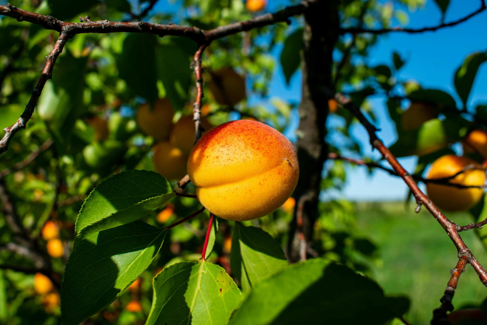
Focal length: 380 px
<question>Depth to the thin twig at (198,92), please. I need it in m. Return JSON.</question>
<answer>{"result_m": 0.179}</answer>
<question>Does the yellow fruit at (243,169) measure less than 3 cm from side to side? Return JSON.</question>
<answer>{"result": false}</answer>
